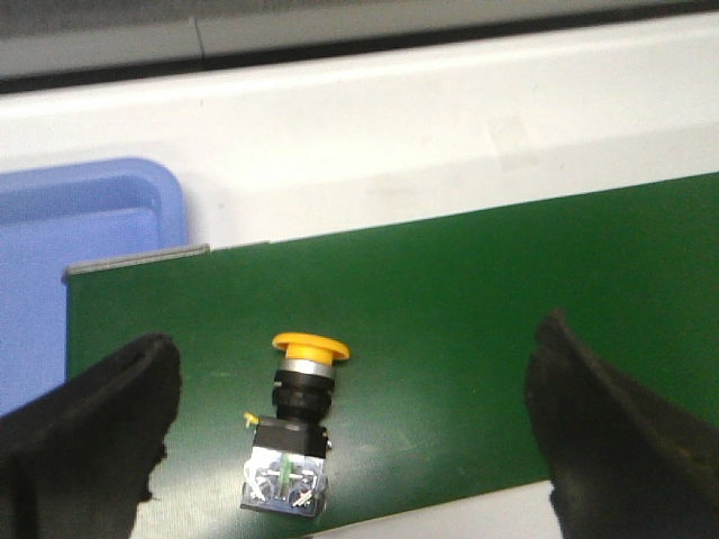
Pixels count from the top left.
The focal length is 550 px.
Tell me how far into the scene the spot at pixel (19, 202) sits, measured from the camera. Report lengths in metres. 0.358 metres.
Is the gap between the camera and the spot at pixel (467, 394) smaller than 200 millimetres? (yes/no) no
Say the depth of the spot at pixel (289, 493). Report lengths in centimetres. Depth: 25.2 centimetres.
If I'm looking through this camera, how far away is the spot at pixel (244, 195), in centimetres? I'd say 39.1 centimetres.
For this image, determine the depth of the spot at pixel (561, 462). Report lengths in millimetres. Estimated at 96 millimetres.
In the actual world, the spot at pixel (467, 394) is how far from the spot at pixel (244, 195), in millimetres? Close to 207 millimetres.
